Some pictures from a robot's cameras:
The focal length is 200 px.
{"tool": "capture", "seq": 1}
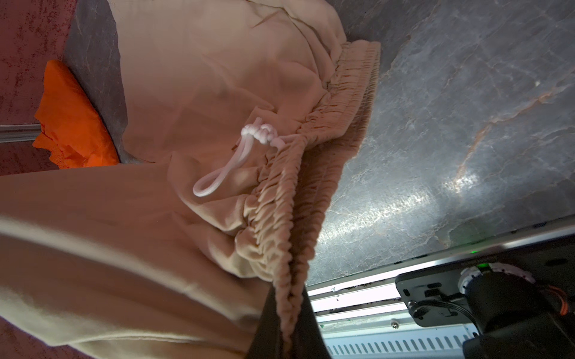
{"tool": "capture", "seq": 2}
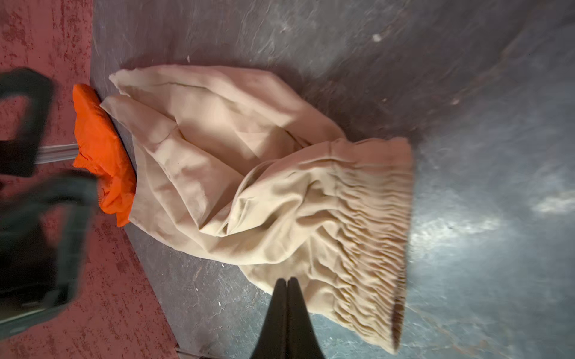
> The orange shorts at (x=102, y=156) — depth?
531 mm
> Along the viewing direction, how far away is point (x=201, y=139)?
251 mm
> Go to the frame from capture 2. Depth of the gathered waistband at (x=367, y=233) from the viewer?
124 mm
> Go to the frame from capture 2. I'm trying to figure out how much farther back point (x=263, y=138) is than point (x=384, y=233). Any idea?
74 mm
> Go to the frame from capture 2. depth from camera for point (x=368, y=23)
142 mm
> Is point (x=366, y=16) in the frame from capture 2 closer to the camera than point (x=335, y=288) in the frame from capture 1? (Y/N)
Y
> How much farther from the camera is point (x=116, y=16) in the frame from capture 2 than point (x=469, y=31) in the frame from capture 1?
150 mm
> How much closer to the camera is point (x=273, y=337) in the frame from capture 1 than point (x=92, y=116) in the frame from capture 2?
413 mm
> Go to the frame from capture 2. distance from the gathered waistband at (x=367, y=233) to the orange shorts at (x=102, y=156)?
670 mm
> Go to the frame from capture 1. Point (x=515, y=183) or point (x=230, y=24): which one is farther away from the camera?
point (x=230, y=24)
